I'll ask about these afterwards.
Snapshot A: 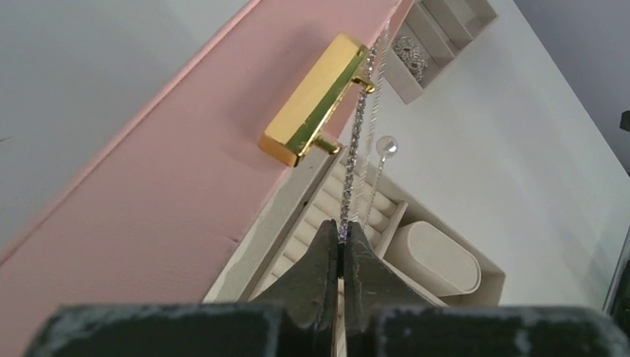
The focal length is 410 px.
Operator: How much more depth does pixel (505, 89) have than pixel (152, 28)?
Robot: 20.4 cm
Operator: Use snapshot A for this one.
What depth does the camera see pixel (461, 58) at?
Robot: 50.6 cm
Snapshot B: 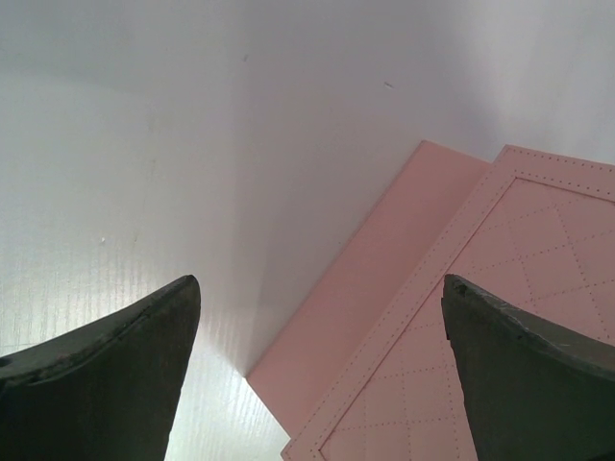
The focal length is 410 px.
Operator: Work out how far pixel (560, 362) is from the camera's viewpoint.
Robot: 7.2 cm
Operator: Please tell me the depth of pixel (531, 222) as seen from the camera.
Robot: 21.0 cm
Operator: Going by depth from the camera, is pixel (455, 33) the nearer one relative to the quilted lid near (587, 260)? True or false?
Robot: False
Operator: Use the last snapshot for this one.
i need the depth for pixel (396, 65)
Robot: 26.4 cm
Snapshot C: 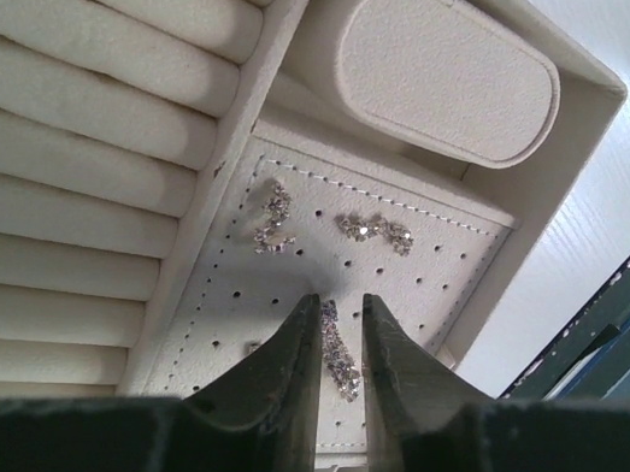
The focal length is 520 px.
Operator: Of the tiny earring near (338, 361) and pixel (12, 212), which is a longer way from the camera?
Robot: The tiny earring near (338, 361)
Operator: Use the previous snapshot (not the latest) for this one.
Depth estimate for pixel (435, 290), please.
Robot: 22.8 cm
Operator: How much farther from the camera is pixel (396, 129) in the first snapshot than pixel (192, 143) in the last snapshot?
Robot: 29.8 cm
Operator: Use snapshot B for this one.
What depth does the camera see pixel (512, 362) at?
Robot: 9.2 cm
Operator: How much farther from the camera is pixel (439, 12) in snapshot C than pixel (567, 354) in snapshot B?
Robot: 3.9 cm
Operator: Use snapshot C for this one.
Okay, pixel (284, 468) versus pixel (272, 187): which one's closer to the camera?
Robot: Pixel (284, 468)
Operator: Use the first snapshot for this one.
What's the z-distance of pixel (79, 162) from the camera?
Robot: 28.1 cm
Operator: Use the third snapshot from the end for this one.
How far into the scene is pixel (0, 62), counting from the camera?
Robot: 27.6 cm
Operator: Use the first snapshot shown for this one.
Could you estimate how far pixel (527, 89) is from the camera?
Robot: 56.0 cm
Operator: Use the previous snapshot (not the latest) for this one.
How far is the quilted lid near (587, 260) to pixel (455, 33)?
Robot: 18.4 cm
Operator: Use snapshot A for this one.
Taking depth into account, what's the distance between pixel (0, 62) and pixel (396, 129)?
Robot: 32.2 cm
